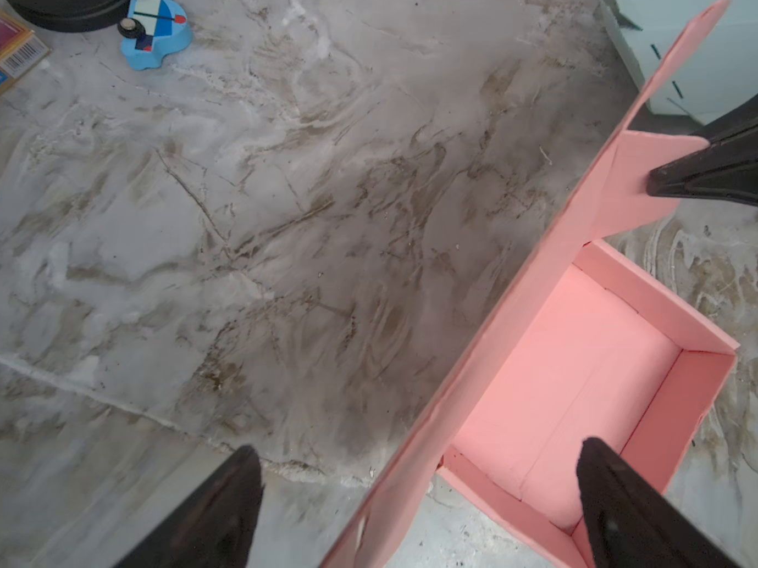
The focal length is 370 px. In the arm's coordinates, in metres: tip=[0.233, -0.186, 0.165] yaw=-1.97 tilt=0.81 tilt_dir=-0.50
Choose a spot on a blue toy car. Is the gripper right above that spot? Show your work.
Blue toy car: at (151, 20)
Spot straight below the gripper: (388, 424)
Gap right in the picture ~ -0.191 m
Gap up in the picture ~ 0.276 m
Picture right, in the arm's axes = (cos(yaw), sin(yaw)) = (cos(-1.97), sin(-1.97)) = (-0.389, -0.921)
Picture up, in the arm's axes = (-sin(yaw), cos(yaw)) = (0.921, -0.389)
Move = gap right * picture right + gap up * picture up = -0.191 * (-0.389, -0.921) + 0.276 * (0.921, -0.389) = (0.328, 0.069) m
Target = tip + move = (0.233, -0.186) + (0.328, 0.069) = (0.561, -0.117) m
Distance to move = sqrt(0.328**2 + 0.069**2) = 0.335 m
Lined up (within 0.02 m)? 0.335 >= 0.02, so no
